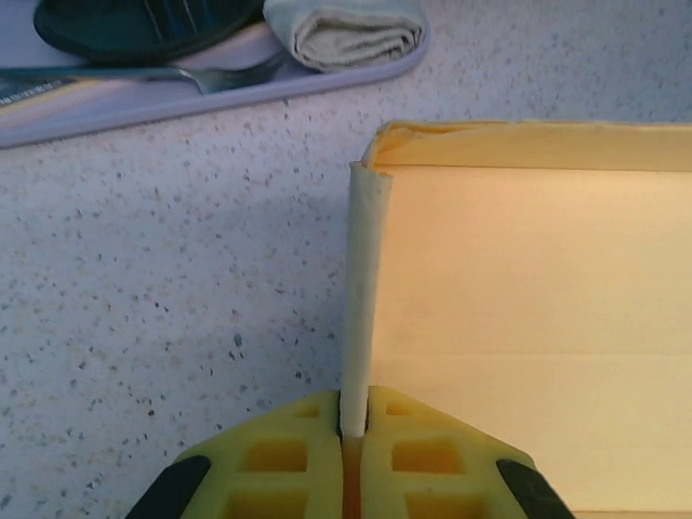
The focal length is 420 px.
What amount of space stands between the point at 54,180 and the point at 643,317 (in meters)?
0.267

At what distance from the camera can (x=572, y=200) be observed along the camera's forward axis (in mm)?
104

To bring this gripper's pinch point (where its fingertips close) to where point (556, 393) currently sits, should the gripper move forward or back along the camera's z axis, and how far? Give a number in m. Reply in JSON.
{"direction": "forward", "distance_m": 0.022}

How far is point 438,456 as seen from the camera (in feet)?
0.227

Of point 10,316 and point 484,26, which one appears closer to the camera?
point 10,316

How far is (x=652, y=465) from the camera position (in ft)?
0.398

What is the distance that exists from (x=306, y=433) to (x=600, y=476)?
102 millimetres

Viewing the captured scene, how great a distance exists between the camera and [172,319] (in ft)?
0.584

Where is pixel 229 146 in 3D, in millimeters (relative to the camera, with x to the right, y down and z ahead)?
(-63, -61, 227)

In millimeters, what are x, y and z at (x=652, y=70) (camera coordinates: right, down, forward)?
(173, -106, 235)

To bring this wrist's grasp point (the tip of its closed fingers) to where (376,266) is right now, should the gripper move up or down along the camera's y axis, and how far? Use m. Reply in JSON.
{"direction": "up", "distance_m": 0.033}

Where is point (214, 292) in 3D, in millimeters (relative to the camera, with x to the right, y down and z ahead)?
(-57, 15, 183)

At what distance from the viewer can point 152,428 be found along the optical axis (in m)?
0.156

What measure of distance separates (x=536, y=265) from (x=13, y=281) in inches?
8.66

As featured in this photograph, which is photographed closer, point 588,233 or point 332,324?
point 588,233

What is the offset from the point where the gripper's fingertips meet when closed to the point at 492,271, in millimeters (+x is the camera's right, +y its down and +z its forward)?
(36, -31, 15)

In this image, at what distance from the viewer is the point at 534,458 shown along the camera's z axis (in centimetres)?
12.1

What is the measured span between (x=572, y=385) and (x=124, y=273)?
0.182 meters

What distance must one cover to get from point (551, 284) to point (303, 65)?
0.187 meters

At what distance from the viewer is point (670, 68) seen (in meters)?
0.235

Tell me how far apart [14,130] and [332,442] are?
0.903ft

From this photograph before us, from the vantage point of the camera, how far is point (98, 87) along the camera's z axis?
248mm

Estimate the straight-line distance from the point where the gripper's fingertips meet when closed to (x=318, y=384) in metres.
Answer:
0.070

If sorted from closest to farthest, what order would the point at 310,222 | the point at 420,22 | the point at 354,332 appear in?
the point at 354,332 < the point at 310,222 < the point at 420,22

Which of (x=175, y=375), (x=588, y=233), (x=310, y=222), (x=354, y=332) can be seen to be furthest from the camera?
(x=310, y=222)

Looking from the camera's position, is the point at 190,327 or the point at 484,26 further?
the point at 484,26

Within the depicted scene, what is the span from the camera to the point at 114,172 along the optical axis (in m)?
0.223
